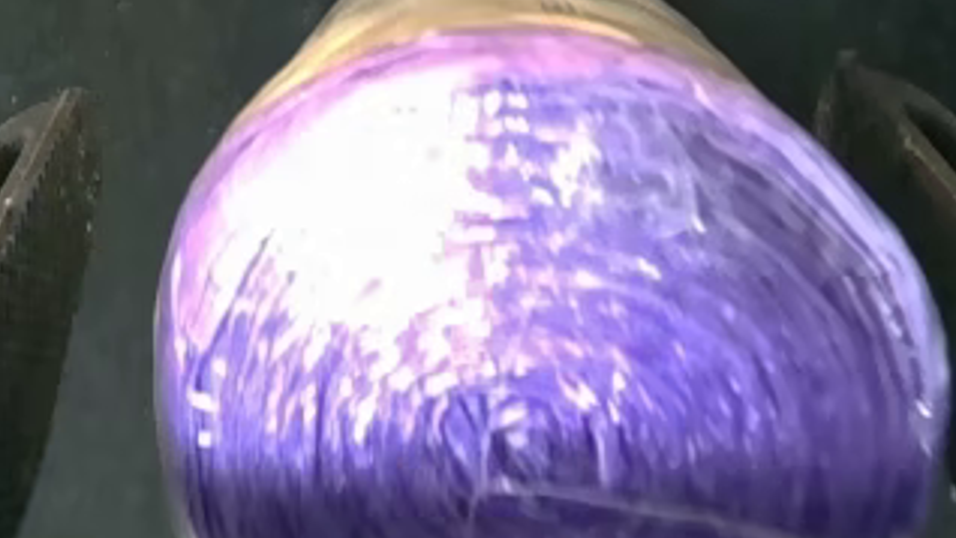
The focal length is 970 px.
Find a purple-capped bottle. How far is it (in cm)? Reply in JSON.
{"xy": [548, 356], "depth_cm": 6.4}
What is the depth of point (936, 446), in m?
0.069
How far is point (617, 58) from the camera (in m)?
0.065
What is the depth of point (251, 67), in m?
0.178
